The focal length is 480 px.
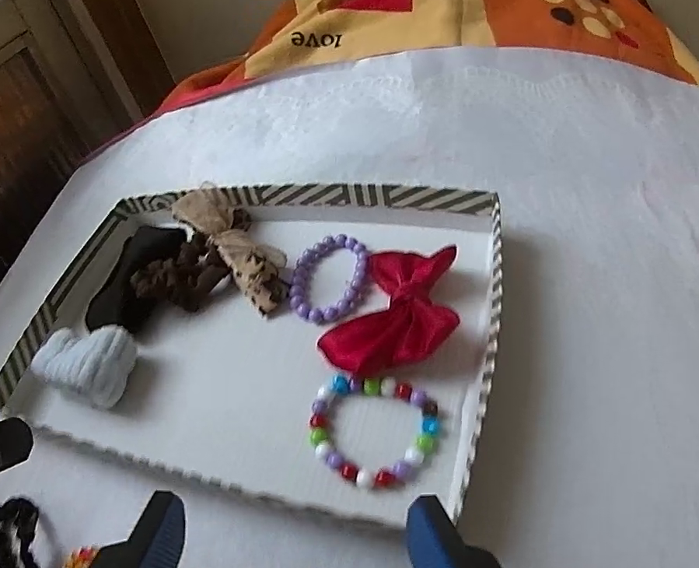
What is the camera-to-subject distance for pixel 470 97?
0.397 m

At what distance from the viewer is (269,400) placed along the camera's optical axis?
0.889 feet

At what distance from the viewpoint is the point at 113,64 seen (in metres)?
0.692

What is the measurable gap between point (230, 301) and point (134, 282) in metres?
0.072

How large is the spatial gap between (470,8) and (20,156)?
612 mm

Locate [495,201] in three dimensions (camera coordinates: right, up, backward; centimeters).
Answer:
(9.9, 5.8, -31.0)

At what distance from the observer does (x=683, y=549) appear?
0.561 ft

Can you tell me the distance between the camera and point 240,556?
208 mm

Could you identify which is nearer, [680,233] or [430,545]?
[430,545]

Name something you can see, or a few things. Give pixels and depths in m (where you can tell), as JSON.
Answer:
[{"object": "multicoloured bead bracelet", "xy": [375, 433]}, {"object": "striped tray", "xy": [492, 347], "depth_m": 0.234}, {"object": "red bow", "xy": [391, 316], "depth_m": 0.276}]

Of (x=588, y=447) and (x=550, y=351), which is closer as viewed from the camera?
(x=588, y=447)

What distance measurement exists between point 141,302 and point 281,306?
0.346 ft

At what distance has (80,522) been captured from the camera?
0.754 feet

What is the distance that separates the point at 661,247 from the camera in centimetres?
31.0

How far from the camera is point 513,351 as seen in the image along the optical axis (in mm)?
270

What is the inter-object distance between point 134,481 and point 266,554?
99 mm

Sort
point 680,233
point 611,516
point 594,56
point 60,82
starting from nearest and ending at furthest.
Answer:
point 611,516 < point 680,233 < point 594,56 < point 60,82

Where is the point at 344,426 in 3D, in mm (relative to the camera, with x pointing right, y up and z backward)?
(-2, -77, -250)
